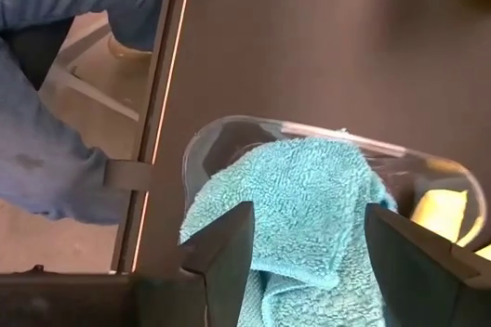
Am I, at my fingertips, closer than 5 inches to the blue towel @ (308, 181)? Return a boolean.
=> true
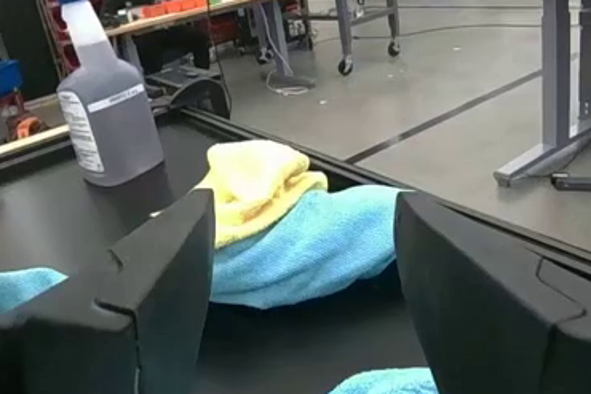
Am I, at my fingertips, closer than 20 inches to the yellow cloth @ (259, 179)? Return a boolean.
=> true
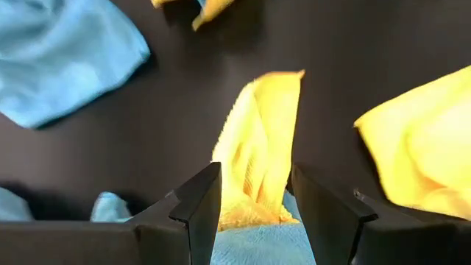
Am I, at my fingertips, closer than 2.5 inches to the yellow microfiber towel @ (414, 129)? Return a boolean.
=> false
